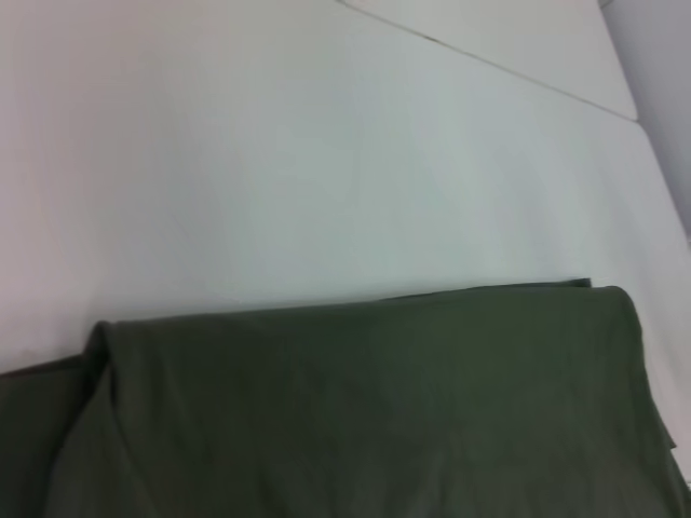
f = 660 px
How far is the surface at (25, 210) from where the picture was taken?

25.5 centimeters

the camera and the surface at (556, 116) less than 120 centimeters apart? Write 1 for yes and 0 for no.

1

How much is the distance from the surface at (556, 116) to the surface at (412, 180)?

29.4 centimeters

